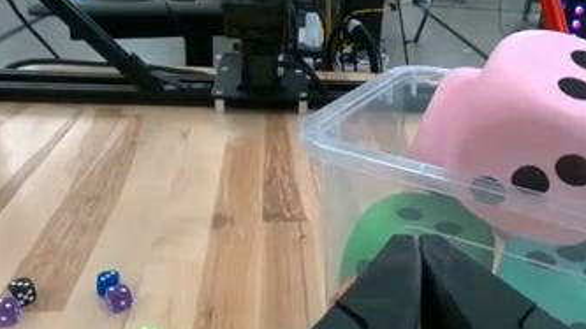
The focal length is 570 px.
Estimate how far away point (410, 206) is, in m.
0.299
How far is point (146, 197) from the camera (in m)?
0.526
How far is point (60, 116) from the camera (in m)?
0.680
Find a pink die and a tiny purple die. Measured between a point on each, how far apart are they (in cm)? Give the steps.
Pink die: pixel (544, 122), depth ≈ 24.6 cm
Tiny purple die: pixel (118, 296), depth ≈ 38.4 cm
Gap across the image ≈ 26.6 cm
Depth gap = 38.4 - 24.6 = 13.8 cm
Total distance = sqrt(gap across the image^2 + depth gap^2) = sqrt(26.6^2 + 13.8^2) = 30.0 cm
